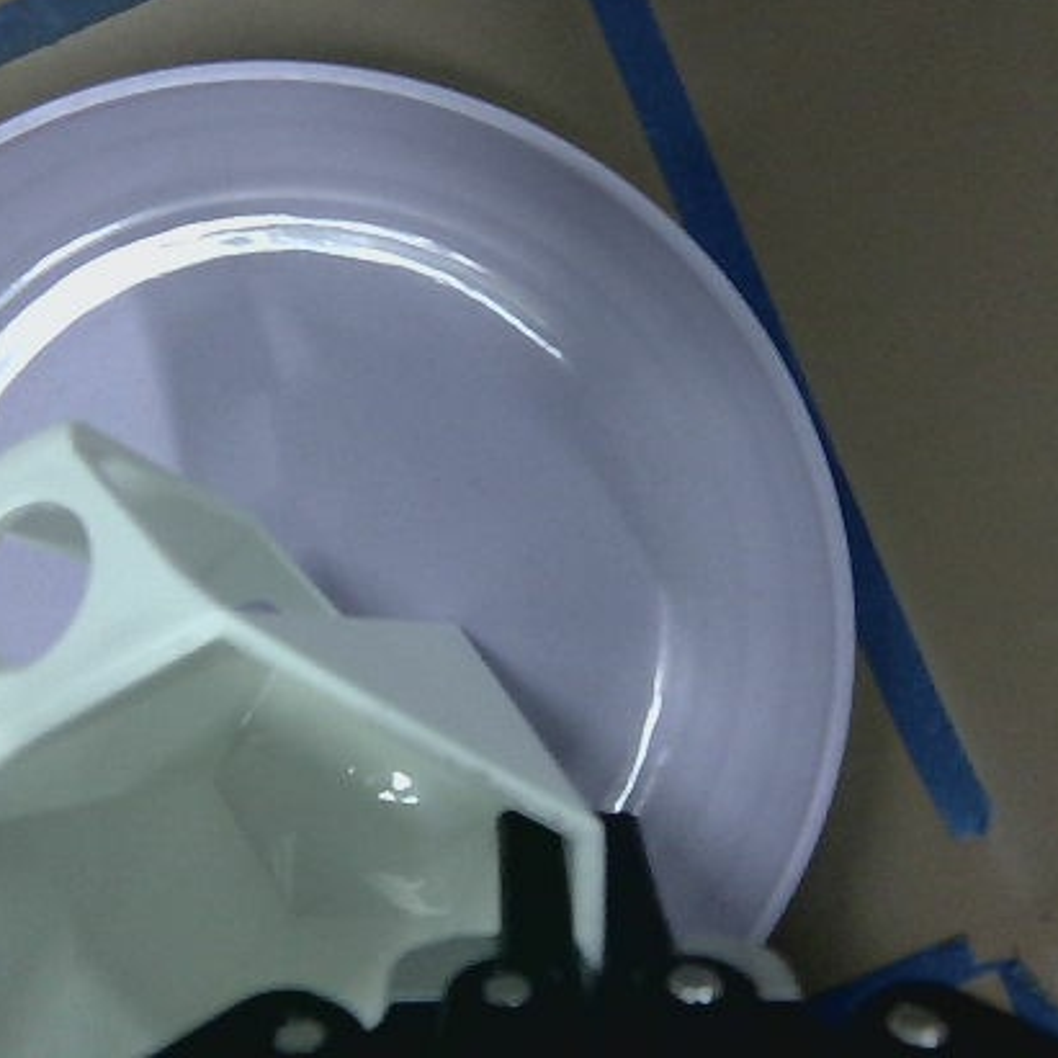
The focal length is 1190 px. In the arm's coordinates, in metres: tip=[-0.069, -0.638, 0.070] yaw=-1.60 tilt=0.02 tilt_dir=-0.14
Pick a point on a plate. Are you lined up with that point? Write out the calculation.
Plate: at (341, 292)
Where the gripper would land: (553, 717)
Offset right in the picture ≈ -0.038 m
Offset up in the picture ≈ 0.080 m
Picture right, in the arm's axes = (cos(yaw), sin(yaw)) = (cos(-1.60), sin(-1.60)) = (-0.029, -1.000)
Picture up, in the arm's axes = (-sin(yaw), cos(yaw)) = (1.000, -0.029)
Move = offset right × picture right + offset up × picture up = -0.038 × (-0.029, -1.000) + 0.080 × (1.000, -0.029) = (0.081, 0.036) m
Target = tip + move = (-0.069, -0.638) + (0.081, 0.036) = (0.012, -0.602) m
Length of the move = √(0.081² + 0.036²) = 0.089 m
Lined up (within 0.02 m)? 0.089 ≥ 0.02, so no
